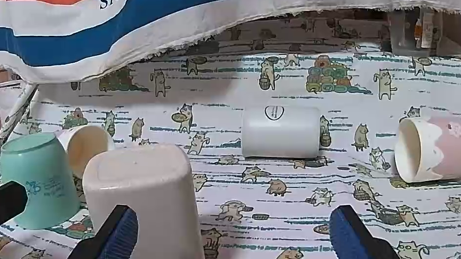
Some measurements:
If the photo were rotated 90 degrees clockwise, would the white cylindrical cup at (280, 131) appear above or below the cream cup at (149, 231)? below
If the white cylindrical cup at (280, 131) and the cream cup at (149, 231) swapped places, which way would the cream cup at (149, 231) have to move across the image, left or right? right
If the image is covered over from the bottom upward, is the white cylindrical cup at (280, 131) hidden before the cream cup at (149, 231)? no
